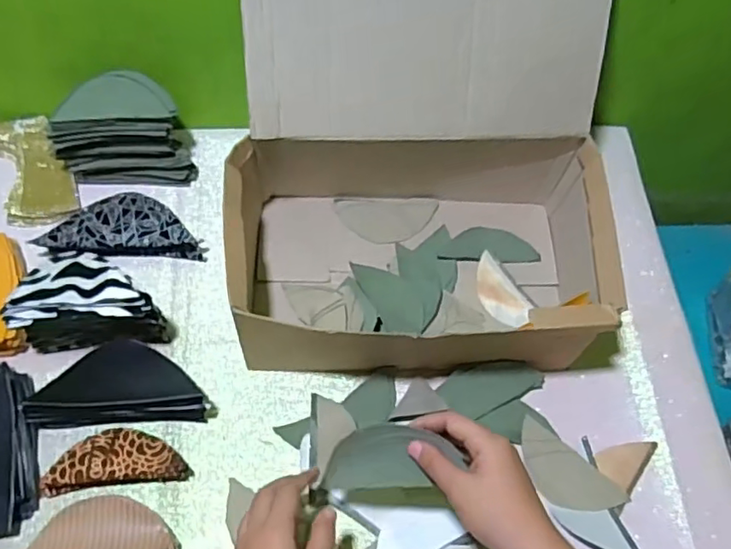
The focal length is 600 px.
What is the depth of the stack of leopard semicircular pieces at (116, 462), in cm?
51.7
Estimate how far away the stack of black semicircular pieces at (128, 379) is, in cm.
53.0
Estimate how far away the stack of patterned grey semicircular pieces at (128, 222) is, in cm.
60.8
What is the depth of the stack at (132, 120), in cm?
62.3
